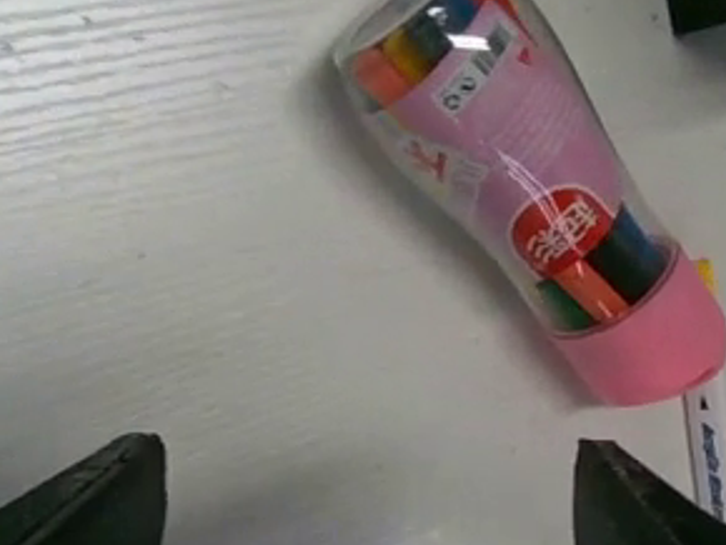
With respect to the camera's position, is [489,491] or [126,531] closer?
[126,531]

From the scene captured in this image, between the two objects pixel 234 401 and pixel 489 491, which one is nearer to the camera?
pixel 234 401

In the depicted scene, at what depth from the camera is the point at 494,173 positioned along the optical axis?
218 mm

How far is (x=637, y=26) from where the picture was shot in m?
0.29

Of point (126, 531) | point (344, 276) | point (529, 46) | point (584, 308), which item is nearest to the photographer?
point (126, 531)

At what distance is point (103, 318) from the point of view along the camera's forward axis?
23.4 centimetres

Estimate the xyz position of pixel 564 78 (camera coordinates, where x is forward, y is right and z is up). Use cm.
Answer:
(22.2, 4.5, 4.3)

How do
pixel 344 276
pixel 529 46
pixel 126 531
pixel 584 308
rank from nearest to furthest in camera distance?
pixel 126 531, pixel 529 46, pixel 584 308, pixel 344 276

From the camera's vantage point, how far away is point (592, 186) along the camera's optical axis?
8.84 inches

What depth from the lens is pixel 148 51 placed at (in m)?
0.24

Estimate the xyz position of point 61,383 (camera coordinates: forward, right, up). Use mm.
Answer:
(231, -70, -26)

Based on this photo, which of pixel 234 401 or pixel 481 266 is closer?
pixel 234 401

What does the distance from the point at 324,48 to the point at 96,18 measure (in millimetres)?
56

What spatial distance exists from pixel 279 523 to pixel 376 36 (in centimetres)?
12.4

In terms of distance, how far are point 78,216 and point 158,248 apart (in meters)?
0.02

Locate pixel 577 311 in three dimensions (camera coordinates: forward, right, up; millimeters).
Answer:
(236, 52, -10)

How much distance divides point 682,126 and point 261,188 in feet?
0.44

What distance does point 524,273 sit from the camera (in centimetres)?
23.2

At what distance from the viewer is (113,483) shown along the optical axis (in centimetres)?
12.4

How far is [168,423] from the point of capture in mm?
241

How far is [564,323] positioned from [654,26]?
0.354ft

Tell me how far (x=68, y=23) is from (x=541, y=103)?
108mm

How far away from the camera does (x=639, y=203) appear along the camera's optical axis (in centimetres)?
23.8
